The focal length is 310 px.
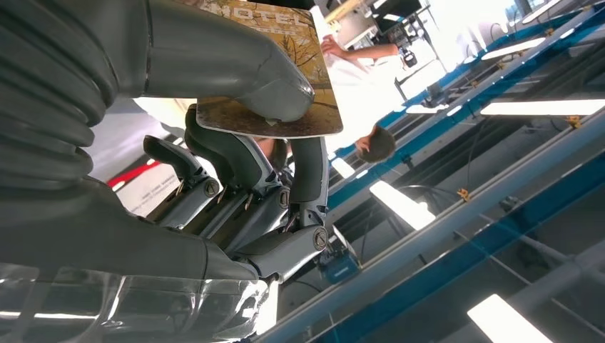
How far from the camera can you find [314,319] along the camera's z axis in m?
2.393

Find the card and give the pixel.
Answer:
[324, 107]

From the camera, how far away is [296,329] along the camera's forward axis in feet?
7.879
